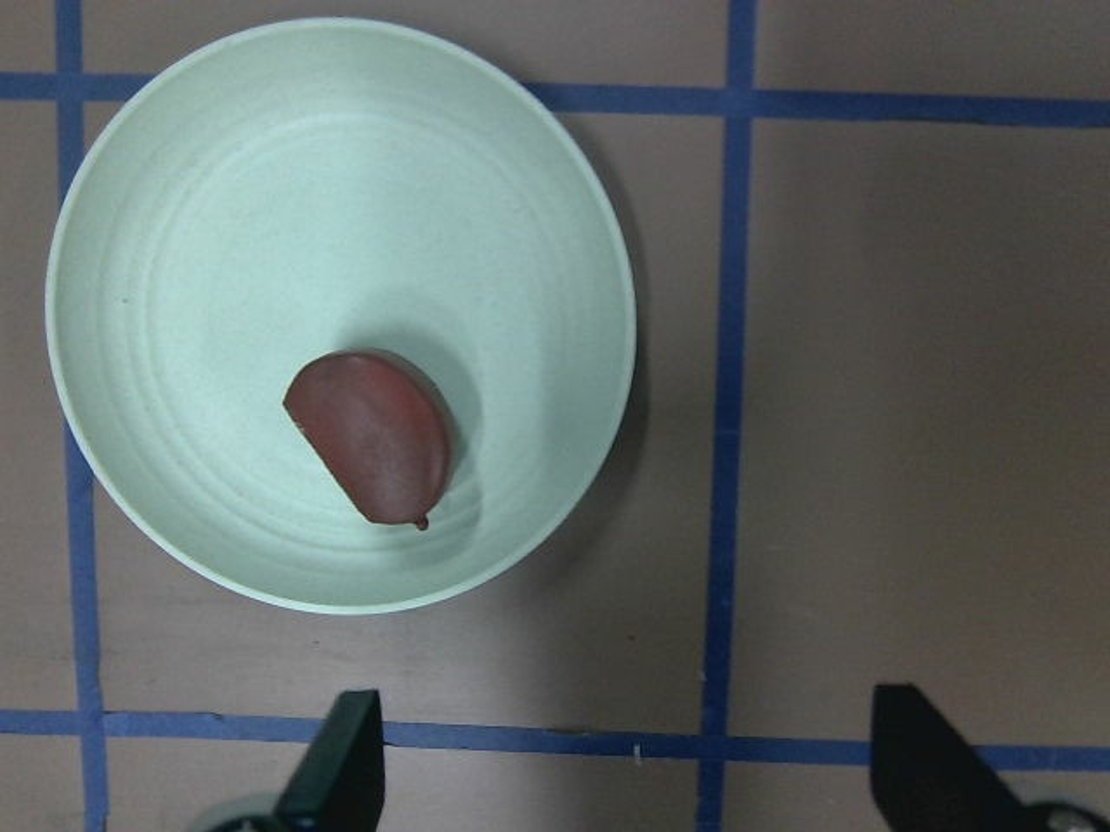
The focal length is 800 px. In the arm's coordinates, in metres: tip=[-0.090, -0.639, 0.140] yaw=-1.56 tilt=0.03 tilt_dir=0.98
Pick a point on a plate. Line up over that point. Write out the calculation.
Plate: at (321, 186)
Spot straight below the gripper: (602, 539)
Gap right in the picture ≈ -0.099 m
Gap up in the picture ≈ 0.130 m
Picture right, in the arm's axes = (cos(yaw), sin(yaw)) = (cos(-1.56), sin(-1.56)) = (0.011, -1.000)
Picture up, in the arm's axes = (-sin(yaw), cos(yaw)) = (1.000, 0.011)
Move = gap right × picture right + gap up × picture up = -0.099 × (0.011, -1.000) + 0.130 × (1.000, 0.011) = (0.129, 0.100) m
Goal = tip + move = (-0.090, -0.639) + (0.129, 0.100) = (0.039, -0.539) m
Length of the move = √(0.129² + 0.100²) = 0.163 m
Already lined up (within 0.02 m)? 0.163 ≥ 0.02, so no
